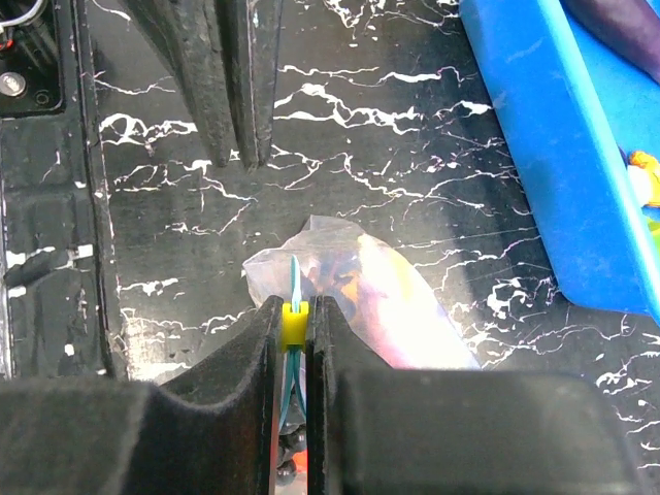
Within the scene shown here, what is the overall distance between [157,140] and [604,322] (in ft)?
1.444

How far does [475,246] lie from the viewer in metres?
0.412

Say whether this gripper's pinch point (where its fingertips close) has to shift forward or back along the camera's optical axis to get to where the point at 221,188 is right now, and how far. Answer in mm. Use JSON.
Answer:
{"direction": "forward", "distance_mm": 223}

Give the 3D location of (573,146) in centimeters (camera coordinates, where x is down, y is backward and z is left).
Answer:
(-7.7, -34.2, -18.6)

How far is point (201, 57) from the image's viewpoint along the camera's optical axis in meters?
0.096

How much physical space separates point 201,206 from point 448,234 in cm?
21.8

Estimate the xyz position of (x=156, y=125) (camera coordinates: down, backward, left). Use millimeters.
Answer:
(-102, -370, 145)

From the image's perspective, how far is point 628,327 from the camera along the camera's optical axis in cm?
43.2

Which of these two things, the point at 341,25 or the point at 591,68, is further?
the point at 591,68

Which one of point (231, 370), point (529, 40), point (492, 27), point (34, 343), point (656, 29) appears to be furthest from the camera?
point (656, 29)

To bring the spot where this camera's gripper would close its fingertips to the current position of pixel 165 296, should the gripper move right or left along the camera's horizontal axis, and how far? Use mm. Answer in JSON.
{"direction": "left", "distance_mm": 118}

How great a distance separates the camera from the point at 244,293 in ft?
1.183

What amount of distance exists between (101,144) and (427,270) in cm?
29.3

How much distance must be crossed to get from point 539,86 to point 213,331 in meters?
0.327

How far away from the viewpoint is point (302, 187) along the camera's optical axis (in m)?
0.387

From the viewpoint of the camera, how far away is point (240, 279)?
0.362m

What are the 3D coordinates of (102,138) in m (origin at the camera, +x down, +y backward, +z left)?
(-0.088, -0.359, 0.185)

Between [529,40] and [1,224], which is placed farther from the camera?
[529,40]

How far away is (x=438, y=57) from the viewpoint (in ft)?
1.450

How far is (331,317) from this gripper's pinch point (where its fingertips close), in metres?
0.029

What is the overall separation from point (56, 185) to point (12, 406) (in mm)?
374

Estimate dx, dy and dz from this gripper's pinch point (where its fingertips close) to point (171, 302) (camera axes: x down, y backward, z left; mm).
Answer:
(25, -198, 114)

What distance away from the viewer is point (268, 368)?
0.087 metres

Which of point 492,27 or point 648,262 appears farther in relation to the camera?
point 492,27

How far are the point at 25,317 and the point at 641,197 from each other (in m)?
0.529

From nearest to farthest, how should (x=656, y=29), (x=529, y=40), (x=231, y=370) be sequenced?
1. (x=231, y=370)
2. (x=529, y=40)
3. (x=656, y=29)

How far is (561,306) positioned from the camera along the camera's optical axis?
1.378 ft
